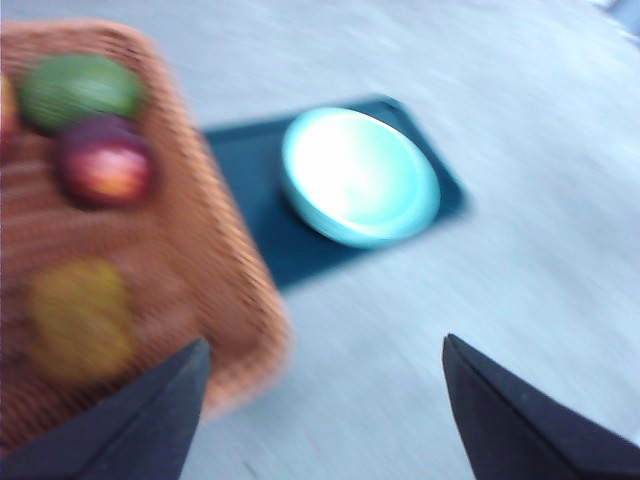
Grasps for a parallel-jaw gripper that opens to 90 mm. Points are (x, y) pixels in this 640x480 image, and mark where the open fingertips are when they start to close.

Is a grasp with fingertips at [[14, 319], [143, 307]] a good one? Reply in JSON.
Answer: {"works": true}

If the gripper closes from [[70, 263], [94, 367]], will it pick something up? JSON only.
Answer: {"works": false, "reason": "finger_hits_object"}

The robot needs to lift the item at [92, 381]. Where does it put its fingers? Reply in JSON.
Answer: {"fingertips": [[4, 345], [152, 320]]}

